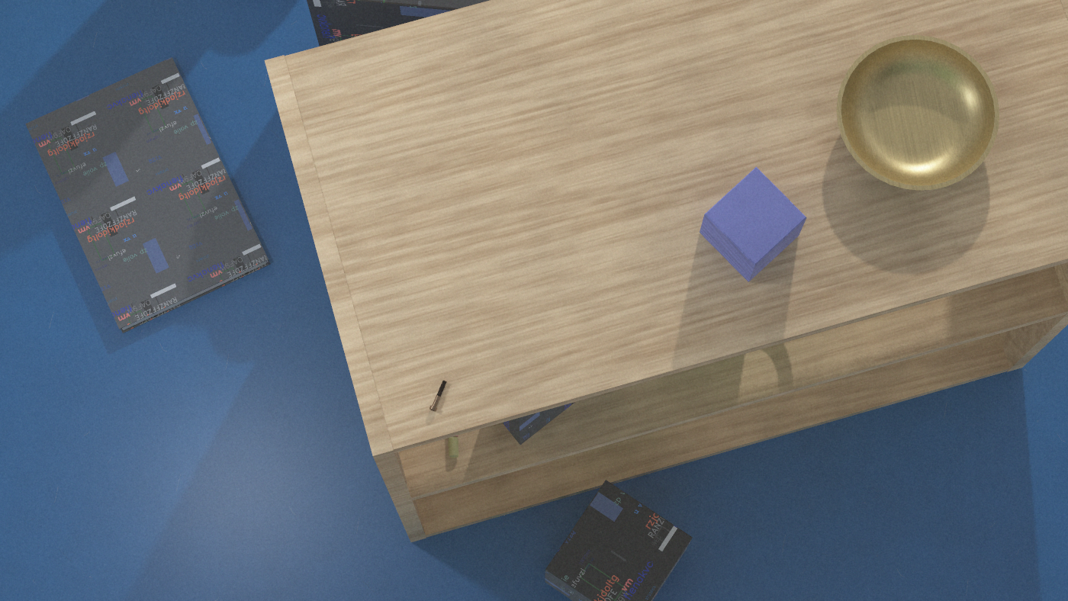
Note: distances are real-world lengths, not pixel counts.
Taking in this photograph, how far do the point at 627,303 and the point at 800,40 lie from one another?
0.689 ft

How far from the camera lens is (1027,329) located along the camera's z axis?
1.753m

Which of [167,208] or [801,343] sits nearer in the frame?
[801,343]

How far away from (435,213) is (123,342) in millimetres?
515

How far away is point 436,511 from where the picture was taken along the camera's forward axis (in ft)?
5.938

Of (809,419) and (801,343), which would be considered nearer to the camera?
(801,343)

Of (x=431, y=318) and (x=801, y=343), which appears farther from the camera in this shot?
(x=801, y=343)

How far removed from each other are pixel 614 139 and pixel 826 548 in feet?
1.696

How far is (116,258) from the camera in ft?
6.087

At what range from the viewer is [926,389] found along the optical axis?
183.3 centimetres

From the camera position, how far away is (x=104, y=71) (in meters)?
1.910

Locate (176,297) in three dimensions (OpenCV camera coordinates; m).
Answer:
(-0.295, -0.002, 1.847)

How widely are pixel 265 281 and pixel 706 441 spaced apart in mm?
390

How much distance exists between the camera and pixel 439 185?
143.5 centimetres

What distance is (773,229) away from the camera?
138.2 cm

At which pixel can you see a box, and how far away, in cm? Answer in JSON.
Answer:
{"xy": [616, 551], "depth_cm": 172.4}

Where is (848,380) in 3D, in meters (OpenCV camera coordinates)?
(0.258, 0.066, 1.834)

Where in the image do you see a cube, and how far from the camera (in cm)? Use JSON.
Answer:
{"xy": [752, 224], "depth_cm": 138.3}

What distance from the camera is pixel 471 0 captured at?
1.711 metres
